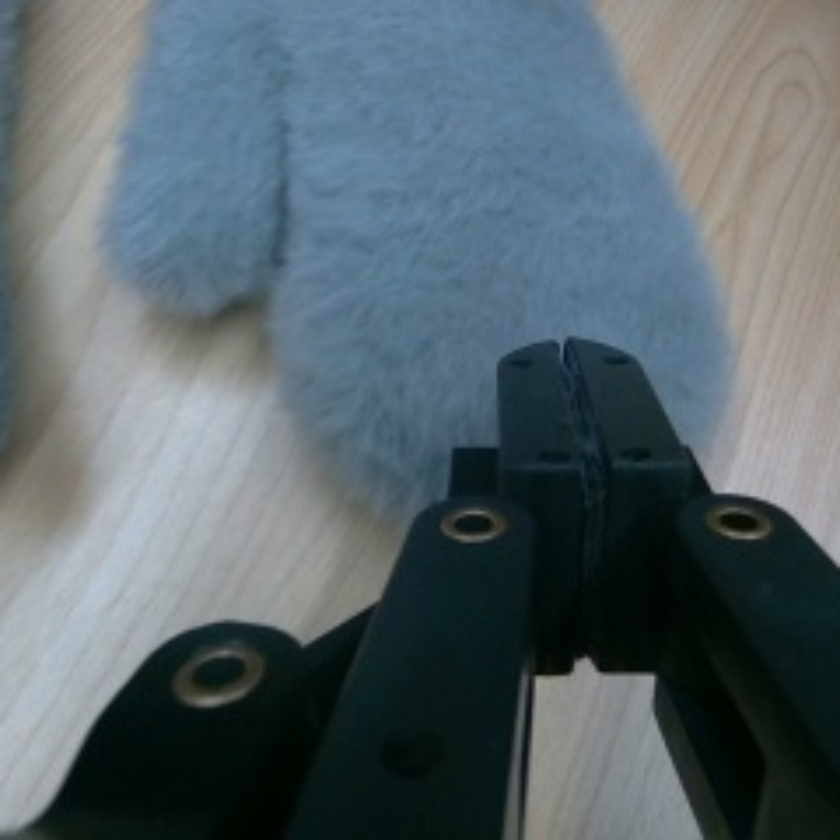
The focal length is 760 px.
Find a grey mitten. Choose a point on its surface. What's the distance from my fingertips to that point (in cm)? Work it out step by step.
Where the fingertips would meet: at (579, 433), depth ≈ 11.2 cm
Grey mitten: at (491, 236), depth ≈ 13.8 cm
Forward = object depth - fingertip depth = 13.8 - 11.2 = 2.6 cm
Right of the fingertips ≈ -1.3 cm
Down from the fingertips ≈ -3.5 cm
Distance = sqrt(forward^2 + right^2 + down^2) = sqrt(2.6^2 + (-1.3)^2 + (-3.5)^2) = 4.5 cm
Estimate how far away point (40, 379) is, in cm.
13.9
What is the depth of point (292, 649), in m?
0.061
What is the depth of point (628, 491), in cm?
7.9
